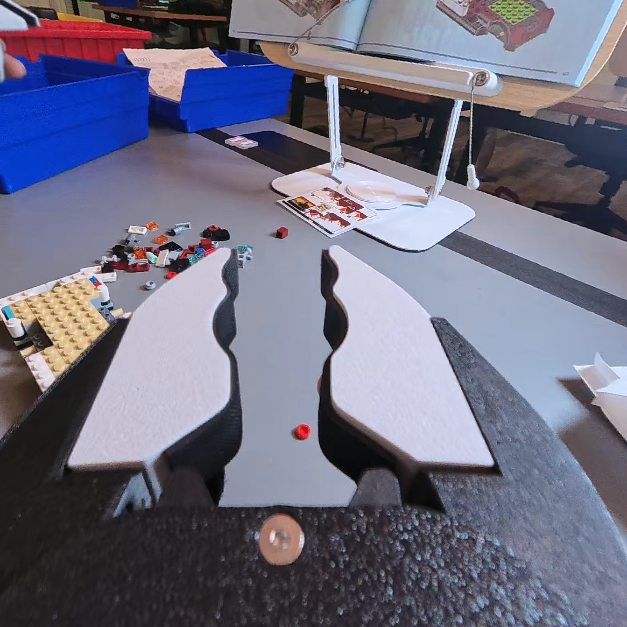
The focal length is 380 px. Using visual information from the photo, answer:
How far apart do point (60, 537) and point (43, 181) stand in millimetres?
507

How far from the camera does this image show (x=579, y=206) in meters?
2.057

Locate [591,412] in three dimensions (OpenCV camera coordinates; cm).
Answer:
(17.3, 6.0, 26.3)

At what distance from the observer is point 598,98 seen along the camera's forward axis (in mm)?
1288

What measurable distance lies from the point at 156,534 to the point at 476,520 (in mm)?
45

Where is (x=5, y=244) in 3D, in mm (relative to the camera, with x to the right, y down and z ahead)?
(-282, -64, 313)

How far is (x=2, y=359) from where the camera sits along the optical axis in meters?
0.225

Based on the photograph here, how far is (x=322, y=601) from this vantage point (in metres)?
0.048

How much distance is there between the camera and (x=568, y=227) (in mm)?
484

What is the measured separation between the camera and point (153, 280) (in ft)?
0.997

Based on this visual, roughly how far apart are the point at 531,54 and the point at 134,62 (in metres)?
0.670

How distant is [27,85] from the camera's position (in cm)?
52.9

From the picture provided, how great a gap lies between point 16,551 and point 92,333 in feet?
0.654

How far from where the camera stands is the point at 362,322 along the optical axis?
9.4 cm

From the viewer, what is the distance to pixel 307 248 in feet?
1.225

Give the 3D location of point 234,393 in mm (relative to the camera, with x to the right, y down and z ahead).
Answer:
(-16, 15, 75)

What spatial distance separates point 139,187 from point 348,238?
26.5 centimetres
